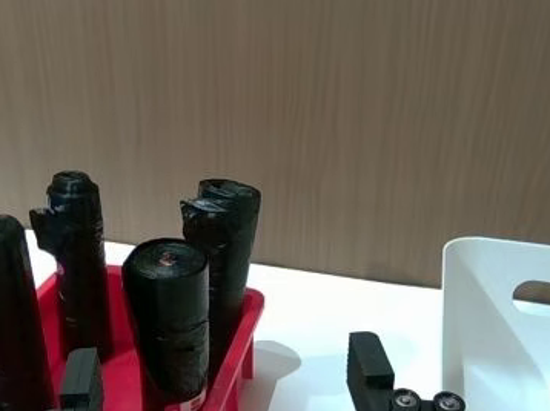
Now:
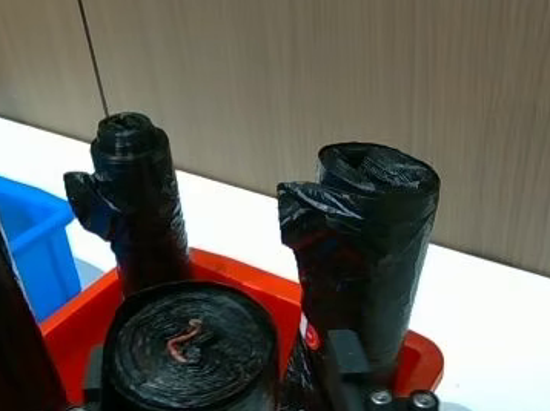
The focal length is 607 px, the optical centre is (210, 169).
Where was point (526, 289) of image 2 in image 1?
[294, 279]
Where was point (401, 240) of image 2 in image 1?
[246, 221]
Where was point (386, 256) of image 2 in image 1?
[239, 231]
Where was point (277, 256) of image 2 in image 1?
hidden
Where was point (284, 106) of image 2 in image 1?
[130, 175]
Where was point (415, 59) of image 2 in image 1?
[220, 140]
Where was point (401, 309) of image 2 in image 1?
[244, 265]
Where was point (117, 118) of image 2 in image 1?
[64, 174]
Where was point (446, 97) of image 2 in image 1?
[239, 163]
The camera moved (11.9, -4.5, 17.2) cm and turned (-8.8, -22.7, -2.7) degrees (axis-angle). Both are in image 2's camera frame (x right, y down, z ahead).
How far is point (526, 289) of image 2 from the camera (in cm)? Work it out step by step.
Match in image 1: (294, 279)
Lens distortion: small
Corrected for the turn = (294, 279) rotated by (8.8, 22.7, 2.7) degrees = (561, 203)
Shift in y = 203 - 289 = -86 px
Pixels from centre = 203 - 169 = 34 px
Depth = (focal length * move down - pixels from centre * move ahead) / shift = (607 * (-4.5) - 34 * 17.2) / (-86) = (-2731.5 - 584.8) / (-86) = -3316.3 / (-86) = 38.6 cm
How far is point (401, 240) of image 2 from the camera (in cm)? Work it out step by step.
Match in image 1: (246, 221)
Lens distortion: small
Corrected for the turn = (246, 221) rotated by (8.8, 22.7, 2.7) degrees = (507, 135)
Shift in x = 507 - 401 = 106 px
Pixels from centre = 507 - 210 = 297 px
Depth = (focal length * move right - pixels from centre * move ahead) / shift = (607 * 11.9 - 297 * 17.2) / 106 = (7223.3 - 5108.4) / 106 = 2114.9 / 106 = 20.0 cm
